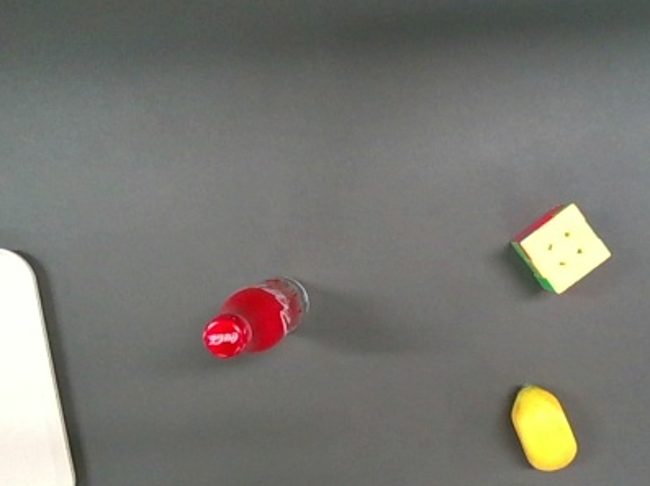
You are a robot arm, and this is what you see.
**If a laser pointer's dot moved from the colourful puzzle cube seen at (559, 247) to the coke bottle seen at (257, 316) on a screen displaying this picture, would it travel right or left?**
Left

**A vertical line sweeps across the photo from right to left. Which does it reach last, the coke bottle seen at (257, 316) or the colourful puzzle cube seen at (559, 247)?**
The coke bottle

